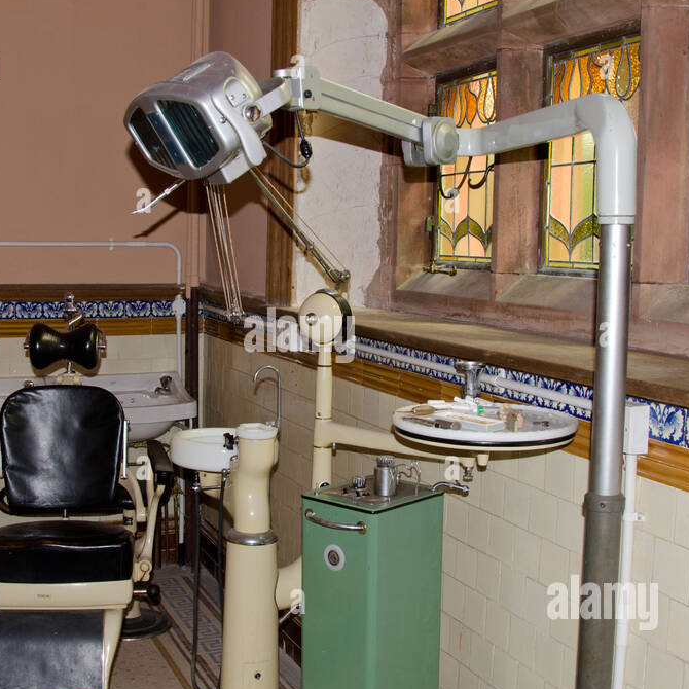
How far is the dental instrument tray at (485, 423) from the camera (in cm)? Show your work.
Opposite edges: (392, 419), (576, 430)
Physical size ≈ 37.8 cm
Size in pixels = sqrt((576 - 392)^2 + (430 - 419)^2) = 184 px
Focal length ≈ 1080 px
Depth = focal length * physical size / size in pixels = 1080 * 37.8 / 184 = 221.9 cm
